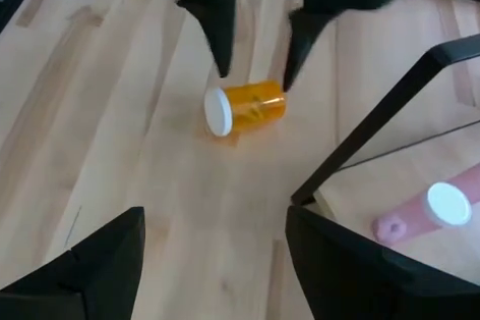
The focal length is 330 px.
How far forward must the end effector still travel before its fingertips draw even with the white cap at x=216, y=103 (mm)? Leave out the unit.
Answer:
203
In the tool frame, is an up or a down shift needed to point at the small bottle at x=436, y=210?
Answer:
down
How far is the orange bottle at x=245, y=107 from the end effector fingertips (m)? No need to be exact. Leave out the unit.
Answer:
0.21
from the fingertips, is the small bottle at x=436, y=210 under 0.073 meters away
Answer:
No
